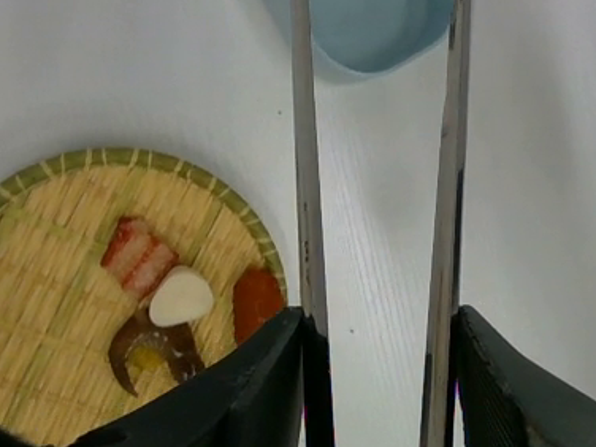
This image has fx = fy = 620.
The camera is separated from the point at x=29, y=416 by thirty-three centimetres.
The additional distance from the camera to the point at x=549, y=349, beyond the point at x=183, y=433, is thirty-seven centimetres.
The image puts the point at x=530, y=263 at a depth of forty-four centimetres.
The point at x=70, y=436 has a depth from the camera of thirty-four centimetres.
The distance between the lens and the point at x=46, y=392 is thirty-four centimetres.
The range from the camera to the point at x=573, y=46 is forty-four centimetres.
